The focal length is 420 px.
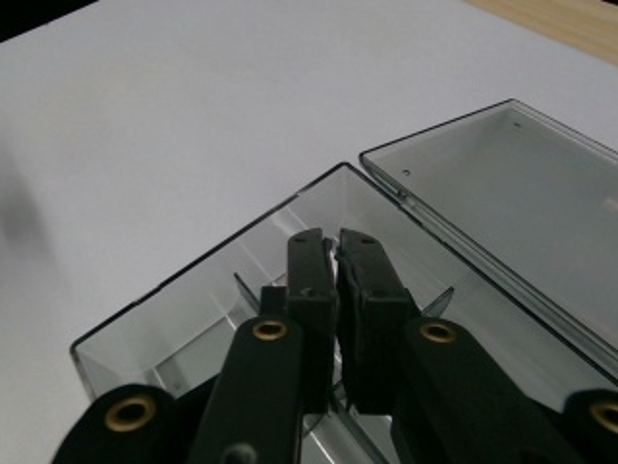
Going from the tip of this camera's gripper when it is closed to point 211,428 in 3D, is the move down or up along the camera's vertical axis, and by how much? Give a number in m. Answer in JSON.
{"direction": "down", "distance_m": 0.017}

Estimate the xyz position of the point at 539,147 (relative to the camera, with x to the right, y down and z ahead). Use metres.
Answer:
(0.119, -0.044, 0.223)

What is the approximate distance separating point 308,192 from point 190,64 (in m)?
0.196

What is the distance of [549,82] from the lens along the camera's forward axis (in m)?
0.251

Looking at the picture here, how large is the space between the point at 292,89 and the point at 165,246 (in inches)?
5.24

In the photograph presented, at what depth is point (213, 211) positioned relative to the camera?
22.3 centimetres

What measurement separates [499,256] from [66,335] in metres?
0.201

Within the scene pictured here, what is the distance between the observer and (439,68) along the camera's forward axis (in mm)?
269

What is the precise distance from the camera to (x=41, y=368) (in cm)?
18.2

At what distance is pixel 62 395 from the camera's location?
0.571ft

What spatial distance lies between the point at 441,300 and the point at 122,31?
1.119 ft

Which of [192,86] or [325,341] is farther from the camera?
[192,86]

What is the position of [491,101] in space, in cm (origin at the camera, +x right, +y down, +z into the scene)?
(10.5, -7.5, 24.7)

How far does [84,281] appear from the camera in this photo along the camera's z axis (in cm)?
20.6

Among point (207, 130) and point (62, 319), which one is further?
point (207, 130)

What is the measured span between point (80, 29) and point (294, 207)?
322 millimetres

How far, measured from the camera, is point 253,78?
0.938 ft

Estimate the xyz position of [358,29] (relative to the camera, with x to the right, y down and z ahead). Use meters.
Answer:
(0.035, -0.146, 0.304)

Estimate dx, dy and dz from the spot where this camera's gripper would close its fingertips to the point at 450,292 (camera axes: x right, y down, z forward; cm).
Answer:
(4.9, 1.6, 4.4)

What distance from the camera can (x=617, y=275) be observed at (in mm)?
180

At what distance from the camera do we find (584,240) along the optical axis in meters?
0.191

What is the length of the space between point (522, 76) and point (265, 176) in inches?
6.53

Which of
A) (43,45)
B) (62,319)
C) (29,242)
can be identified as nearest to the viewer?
(62,319)

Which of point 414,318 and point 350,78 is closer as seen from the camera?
point 414,318

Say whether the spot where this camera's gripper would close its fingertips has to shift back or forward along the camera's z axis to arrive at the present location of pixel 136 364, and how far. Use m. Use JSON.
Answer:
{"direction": "forward", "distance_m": 0.052}

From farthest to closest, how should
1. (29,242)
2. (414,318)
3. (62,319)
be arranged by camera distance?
(29,242) > (62,319) > (414,318)

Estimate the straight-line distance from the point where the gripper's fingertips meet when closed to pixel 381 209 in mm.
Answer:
66
